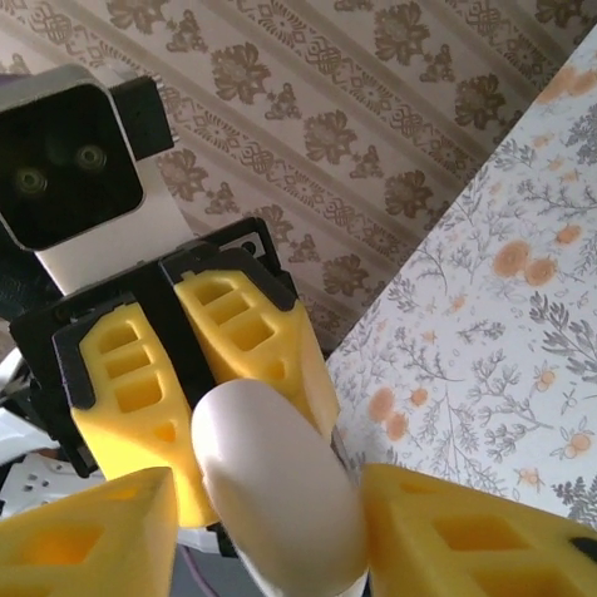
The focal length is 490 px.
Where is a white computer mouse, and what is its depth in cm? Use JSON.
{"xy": [285, 498], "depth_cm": 7.9}
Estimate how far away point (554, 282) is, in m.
0.42
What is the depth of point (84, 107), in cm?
13.1
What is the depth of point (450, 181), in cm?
66.6
